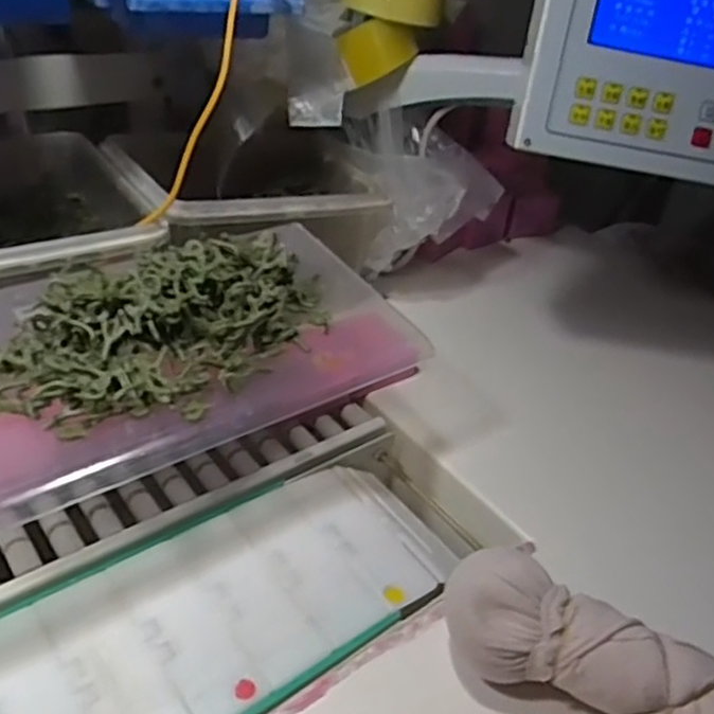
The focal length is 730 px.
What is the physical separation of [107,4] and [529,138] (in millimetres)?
281

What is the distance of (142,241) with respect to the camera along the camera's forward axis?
496 mm

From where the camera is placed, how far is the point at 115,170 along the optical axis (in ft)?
1.83

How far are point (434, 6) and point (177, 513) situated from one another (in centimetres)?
43.9

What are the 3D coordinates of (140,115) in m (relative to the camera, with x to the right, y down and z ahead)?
(-0.190, -0.214, 0.654)

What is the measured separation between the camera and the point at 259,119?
0.63 meters

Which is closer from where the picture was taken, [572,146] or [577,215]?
[572,146]

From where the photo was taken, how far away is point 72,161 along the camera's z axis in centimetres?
62.6

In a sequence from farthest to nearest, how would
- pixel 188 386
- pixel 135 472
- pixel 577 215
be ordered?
1. pixel 577 215
2. pixel 188 386
3. pixel 135 472

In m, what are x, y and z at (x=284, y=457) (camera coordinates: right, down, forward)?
(-0.049, 0.069, 0.509)

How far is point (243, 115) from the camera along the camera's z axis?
0.62 meters

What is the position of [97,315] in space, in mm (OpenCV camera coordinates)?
(-134, -22, 391)

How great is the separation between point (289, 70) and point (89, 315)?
0.29 metres

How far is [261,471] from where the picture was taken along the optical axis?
496mm

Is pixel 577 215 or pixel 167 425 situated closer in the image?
pixel 167 425

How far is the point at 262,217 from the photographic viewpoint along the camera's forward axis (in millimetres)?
542

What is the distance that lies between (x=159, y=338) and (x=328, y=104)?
264mm

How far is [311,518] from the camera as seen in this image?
46.0 centimetres

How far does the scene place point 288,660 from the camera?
0.38 meters

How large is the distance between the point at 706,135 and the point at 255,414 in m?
0.35

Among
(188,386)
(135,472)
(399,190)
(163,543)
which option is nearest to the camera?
(135,472)

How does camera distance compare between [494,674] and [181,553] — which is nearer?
[494,674]

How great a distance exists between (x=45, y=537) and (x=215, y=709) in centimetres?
15.3
